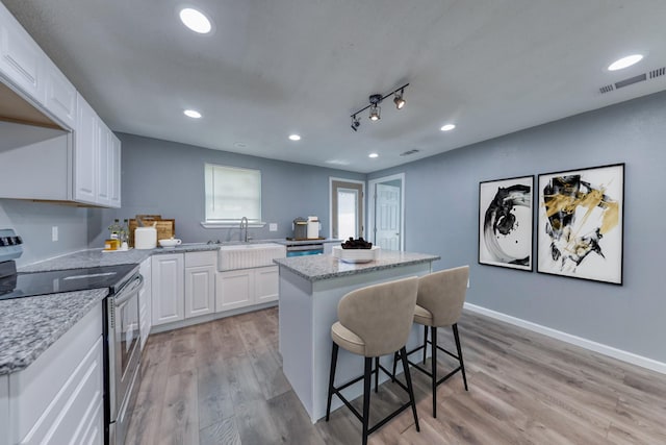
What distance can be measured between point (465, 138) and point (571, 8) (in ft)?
6.55

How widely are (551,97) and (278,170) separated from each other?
12.0 feet

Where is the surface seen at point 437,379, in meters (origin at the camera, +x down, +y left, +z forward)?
(1.30, -0.87, 1.95)

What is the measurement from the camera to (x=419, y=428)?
1.49 metres

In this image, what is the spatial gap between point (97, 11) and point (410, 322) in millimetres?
2477

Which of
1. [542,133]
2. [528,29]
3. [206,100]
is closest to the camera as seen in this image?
[528,29]

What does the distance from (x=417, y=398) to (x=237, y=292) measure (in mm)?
2415

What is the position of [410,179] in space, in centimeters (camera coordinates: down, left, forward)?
(-79, -144, 438)

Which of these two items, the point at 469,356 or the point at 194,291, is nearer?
the point at 469,356

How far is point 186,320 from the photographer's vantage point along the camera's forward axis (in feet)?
9.52

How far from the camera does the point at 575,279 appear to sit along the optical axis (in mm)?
2502

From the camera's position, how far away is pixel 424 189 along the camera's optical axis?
4.13 meters

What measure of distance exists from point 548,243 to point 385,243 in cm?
285

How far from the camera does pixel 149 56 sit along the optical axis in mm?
1612

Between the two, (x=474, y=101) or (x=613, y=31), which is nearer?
(x=613, y=31)

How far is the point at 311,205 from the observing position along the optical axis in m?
4.68

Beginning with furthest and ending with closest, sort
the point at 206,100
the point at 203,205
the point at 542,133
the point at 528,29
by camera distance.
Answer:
1. the point at 203,205
2. the point at 542,133
3. the point at 206,100
4. the point at 528,29

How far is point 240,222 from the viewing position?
387 cm

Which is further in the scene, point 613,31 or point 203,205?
point 203,205

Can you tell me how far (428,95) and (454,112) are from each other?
0.51 m

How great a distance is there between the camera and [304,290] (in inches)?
64.1

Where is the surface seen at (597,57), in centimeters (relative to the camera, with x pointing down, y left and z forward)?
(-113, -182, 162)

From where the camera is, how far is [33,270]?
159 cm
